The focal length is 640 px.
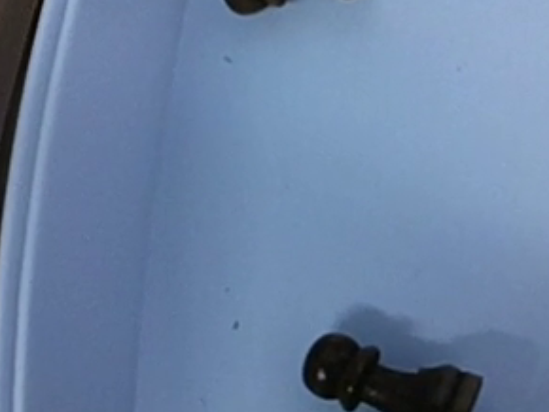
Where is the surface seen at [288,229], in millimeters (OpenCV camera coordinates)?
(2, 4, 112)

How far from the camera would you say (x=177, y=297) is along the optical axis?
4.52 inches

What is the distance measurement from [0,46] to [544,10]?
108 mm

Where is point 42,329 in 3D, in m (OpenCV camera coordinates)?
(-0.033, 0.017, 0.085)

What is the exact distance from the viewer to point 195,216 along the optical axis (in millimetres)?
116

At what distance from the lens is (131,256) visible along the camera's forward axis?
110 millimetres

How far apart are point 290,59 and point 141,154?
0.032 meters

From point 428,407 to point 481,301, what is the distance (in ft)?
0.070

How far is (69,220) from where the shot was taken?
9.1 centimetres

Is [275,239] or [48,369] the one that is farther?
[275,239]

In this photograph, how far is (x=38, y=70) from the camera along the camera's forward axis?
0.084m

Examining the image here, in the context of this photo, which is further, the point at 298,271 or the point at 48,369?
the point at 298,271

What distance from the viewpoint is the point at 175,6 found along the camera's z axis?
11.6 centimetres

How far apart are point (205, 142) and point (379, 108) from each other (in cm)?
3.2

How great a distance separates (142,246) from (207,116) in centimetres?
2.6

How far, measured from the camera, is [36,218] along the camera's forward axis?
0.083 metres

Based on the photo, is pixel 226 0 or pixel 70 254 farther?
pixel 226 0

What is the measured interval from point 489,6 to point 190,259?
0.232 feet

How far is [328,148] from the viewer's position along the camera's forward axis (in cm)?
11.2

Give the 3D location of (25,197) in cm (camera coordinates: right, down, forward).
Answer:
(-3.4, -0.1, 8.3)

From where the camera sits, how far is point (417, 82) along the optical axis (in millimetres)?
110
